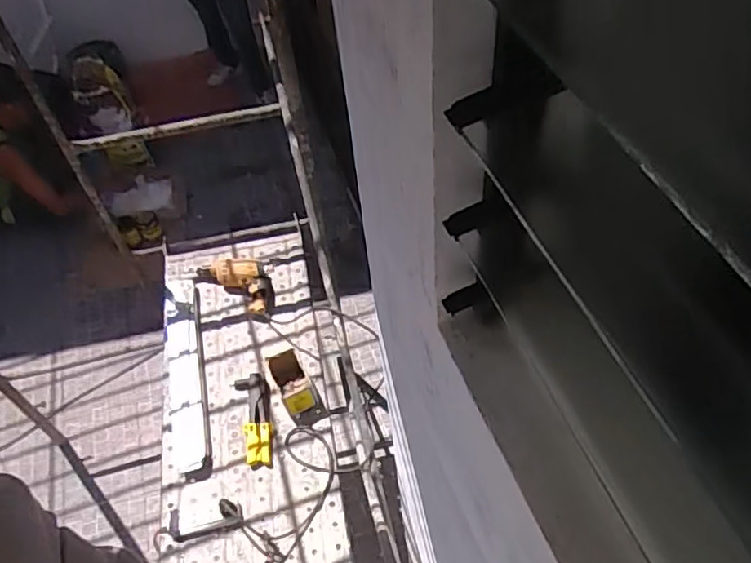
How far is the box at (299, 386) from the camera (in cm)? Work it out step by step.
Edges: (277, 351), (313, 423)
Real span ≈ 20.1 cm
Span in pixels = sqrt((313 - 277)^2 + (423 - 351)^2) = 80 px
Focal length ≈ 610 px
Depth = focal length * real span / span in pixels = 610 * 20.1 / 80 = 153.3 cm
